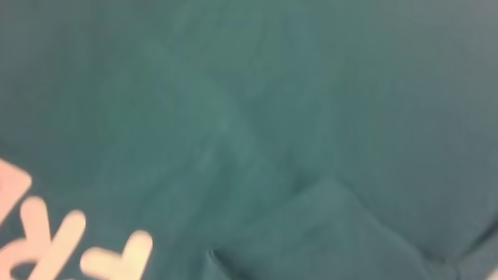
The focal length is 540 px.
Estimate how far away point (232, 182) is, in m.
0.299
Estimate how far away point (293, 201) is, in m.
0.294
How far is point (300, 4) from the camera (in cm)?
39.1
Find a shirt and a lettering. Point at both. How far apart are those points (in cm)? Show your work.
Shirt: at (221, 69), depth ~ 34.7 cm
Lettering: at (25, 242), depth ~ 27.1 cm
Difference in the image plane ~ 13.6 cm
Depth difference = 34.7 - 27.1 = 7.6 cm
Straight-line distance = sqrt(difference in the image plane**2 + depth difference**2) = sqrt(13.6**2 + 7.6**2) = 15.6 cm
